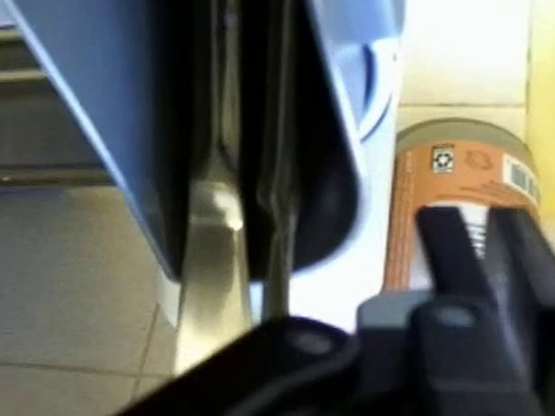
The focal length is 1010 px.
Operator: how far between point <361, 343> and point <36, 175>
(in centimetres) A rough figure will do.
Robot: 18 cm
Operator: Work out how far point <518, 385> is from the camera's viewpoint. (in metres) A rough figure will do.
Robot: 0.11 m or so.
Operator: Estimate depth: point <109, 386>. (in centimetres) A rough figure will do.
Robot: Somewhere near 44 cm.
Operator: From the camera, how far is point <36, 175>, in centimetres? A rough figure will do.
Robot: The depth is 29 cm.
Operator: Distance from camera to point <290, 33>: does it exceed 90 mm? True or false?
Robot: True
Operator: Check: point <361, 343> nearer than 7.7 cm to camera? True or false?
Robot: False
